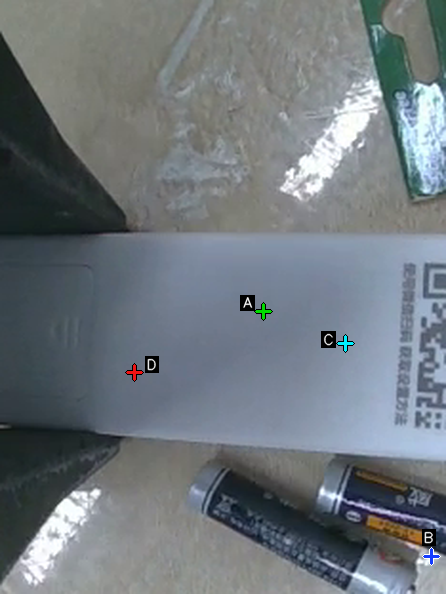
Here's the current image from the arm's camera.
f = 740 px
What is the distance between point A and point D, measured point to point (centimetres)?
2.5 cm or so.
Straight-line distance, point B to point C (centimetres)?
~4.5 cm
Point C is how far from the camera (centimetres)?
Its depth is about 11.6 cm.
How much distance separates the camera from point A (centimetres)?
12.0 cm or so.
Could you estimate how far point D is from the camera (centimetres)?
I'd estimate 12.5 cm.
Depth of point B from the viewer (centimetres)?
12.9 cm, roughly.
